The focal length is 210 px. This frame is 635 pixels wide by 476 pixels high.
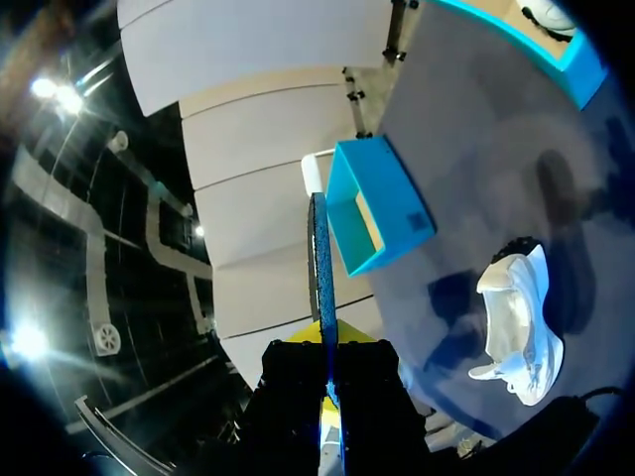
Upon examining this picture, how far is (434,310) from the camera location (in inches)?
20.16

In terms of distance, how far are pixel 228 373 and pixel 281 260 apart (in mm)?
5408

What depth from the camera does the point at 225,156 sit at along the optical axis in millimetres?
1719

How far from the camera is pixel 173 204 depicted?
4.08 meters

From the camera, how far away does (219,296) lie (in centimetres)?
166.8

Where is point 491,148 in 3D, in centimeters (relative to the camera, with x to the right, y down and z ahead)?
(25.2, -15.0, 23.0)

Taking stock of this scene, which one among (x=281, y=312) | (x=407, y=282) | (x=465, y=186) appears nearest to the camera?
(x=465, y=186)

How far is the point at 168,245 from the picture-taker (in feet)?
12.86

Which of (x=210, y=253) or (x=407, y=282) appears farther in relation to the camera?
(x=210, y=253)

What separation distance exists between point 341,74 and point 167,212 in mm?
4806

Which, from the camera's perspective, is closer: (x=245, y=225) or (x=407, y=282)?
(x=407, y=282)

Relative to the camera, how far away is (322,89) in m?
1.78

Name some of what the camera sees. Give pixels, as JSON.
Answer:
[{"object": "insole", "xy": [319, 269]}]

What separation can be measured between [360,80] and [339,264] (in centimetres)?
192.0

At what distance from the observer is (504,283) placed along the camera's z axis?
7.26 inches

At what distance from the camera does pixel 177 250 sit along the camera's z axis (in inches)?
166.62

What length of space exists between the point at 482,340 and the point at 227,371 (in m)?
6.69

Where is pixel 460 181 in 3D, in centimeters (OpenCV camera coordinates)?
(24.1, -11.5, 32.3)
